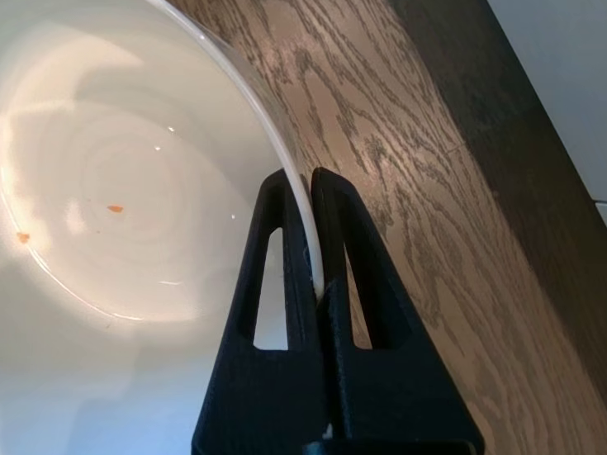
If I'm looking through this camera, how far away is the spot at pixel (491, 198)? 62.8 centimeters
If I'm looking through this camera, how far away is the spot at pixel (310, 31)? 60.2 centimeters
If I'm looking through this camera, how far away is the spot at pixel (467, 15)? 61.0 centimeters
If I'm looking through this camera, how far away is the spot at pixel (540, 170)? 62.8 centimeters
